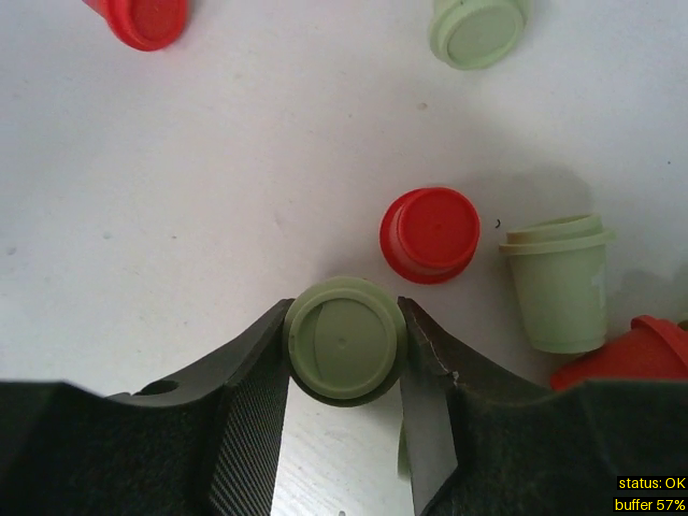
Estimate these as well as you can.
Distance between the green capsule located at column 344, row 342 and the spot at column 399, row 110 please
Roughly 10.2 cm

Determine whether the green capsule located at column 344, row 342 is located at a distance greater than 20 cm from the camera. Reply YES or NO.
NO

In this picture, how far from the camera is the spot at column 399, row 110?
Roughly 17.3 cm

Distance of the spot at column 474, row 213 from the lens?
Roughly 12.4 cm

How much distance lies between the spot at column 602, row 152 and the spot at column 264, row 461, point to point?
Roughly 16.3 cm

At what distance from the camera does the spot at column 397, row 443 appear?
Roughly 16.2 cm

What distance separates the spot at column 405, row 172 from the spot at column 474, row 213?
Roughly 5.3 cm

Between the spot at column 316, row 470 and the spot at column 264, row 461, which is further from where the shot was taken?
The spot at column 316, row 470

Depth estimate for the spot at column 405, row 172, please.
Roughly 17.0 cm

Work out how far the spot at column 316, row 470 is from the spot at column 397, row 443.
Roughly 3.3 cm

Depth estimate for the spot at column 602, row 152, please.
Roughly 16.4 cm

